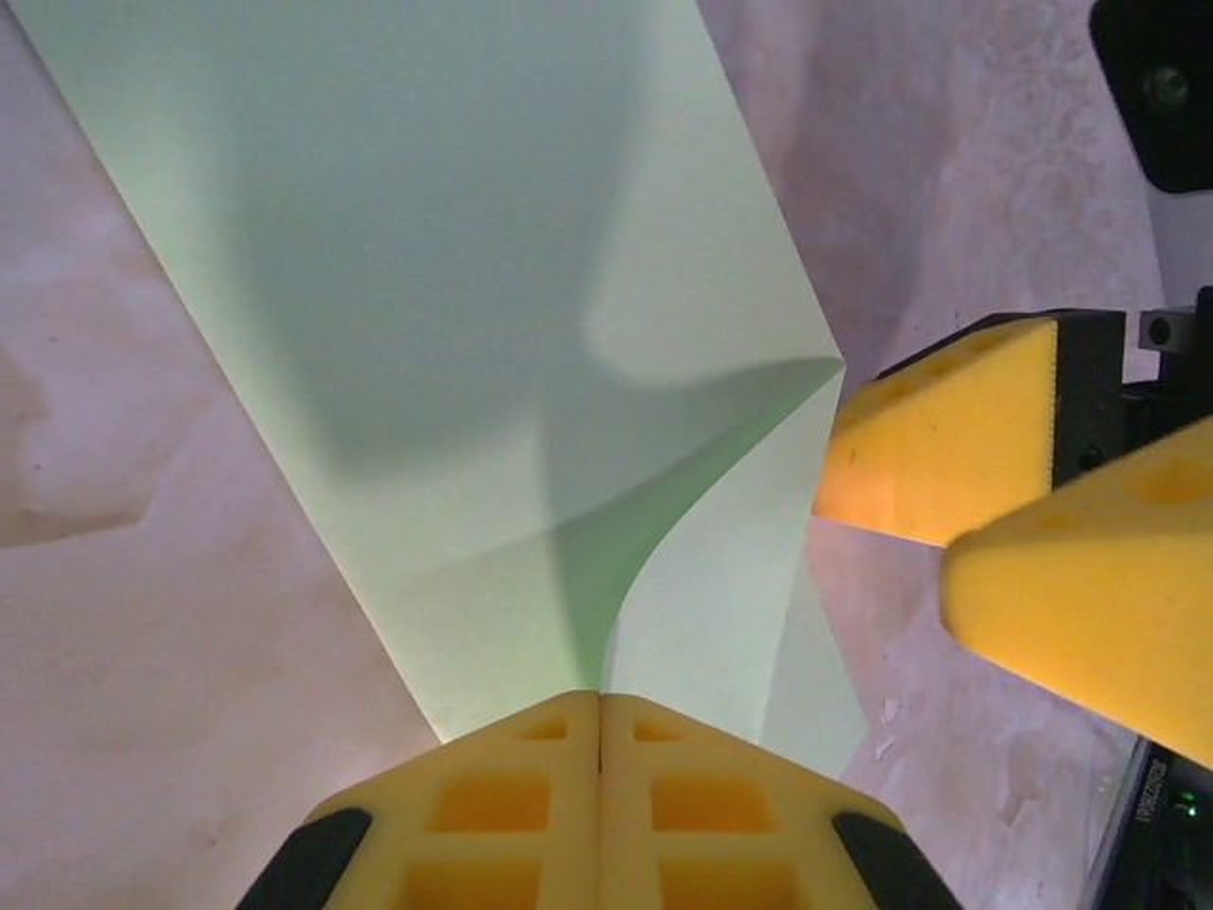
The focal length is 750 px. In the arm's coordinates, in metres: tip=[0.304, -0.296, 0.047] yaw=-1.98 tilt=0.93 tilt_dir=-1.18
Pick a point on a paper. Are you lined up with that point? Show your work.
Paper: pixel (474, 247)
Going straight down, the gripper lands at: (464, 703)
Error right in the image ≈ -0.003 m
Error up in the image ≈ 0.074 m
Image right, in the arm's axes = (cos(yaw), sin(yaw)) = (cos(-1.98), sin(-1.98)) = (-0.398, -0.917)
Image up, in the arm's axes = (-sin(yaw), cos(yaw)) = (0.917, -0.398)
Move = error right * image right + error up * image up = -0.003 * (-0.398, -0.917) + 0.074 * (0.917, -0.398) = (0.069, -0.027) m
New position = tip + move = (0.304, -0.296) + (0.069, -0.027) = (0.373, -0.323) m
Distance to move = sqrt(0.069^2 + (-0.027)^2) = 0.074 m
Lined up (within 0.02 m)? 0.074 >= 0.02, so no
